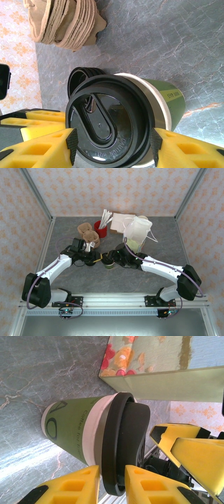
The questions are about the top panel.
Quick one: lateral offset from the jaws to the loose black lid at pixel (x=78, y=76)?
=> left 7.2 centimeters
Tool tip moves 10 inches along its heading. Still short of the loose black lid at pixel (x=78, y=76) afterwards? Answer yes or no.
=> no
